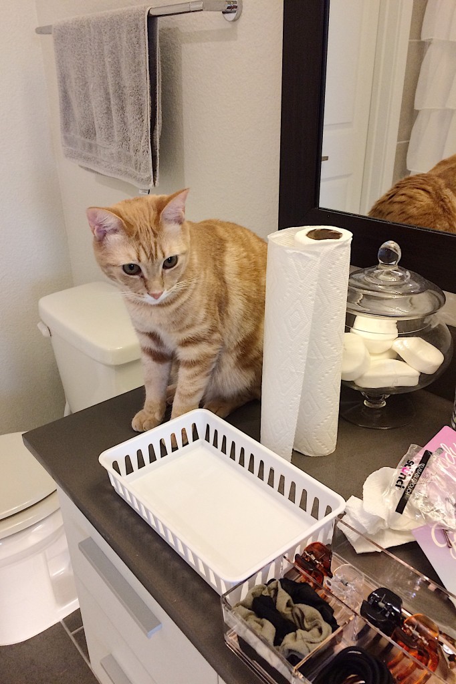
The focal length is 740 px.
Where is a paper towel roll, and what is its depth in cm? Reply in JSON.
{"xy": [304, 338], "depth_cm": 87.1}
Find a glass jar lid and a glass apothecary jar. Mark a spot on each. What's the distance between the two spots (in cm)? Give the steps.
Glass jar lid: at (392, 289), depth ≈ 94.8 cm
Glass apothecary jar: at (391, 341), depth ≈ 94.2 cm
Gap across the image ≈ 6.7 cm
Depth gap = 94.8 - 94.2 = 0.6 cm
Distance = √(gap across the image² + depth gap²) = √(6.7² + 0.6²) = 6.7 cm
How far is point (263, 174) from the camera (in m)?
1.20
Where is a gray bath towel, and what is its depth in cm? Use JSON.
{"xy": [110, 93], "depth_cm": 133.7}
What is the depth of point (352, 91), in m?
0.99
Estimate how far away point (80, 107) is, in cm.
146.4
